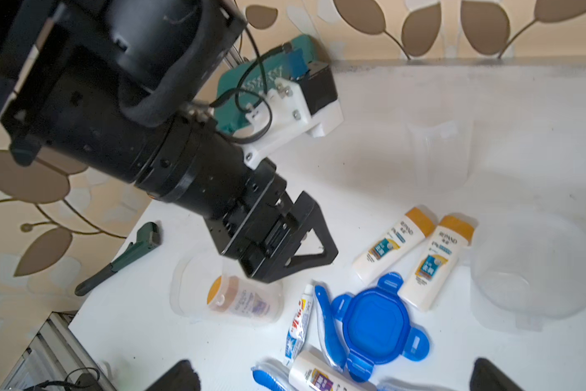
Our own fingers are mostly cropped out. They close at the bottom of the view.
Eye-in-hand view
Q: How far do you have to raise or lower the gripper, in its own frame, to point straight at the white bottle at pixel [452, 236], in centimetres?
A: down by 9.9 cm
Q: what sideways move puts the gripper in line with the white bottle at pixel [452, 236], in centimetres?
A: right by 16.3 cm
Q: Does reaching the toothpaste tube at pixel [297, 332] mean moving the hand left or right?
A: left
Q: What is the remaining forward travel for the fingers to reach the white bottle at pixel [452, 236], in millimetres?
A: 262 mm
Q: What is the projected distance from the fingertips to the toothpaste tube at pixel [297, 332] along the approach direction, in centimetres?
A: 22.2 cm
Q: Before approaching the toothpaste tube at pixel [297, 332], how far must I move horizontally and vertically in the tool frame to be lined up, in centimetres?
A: left by 4.5 cm and down by 22.4 cm
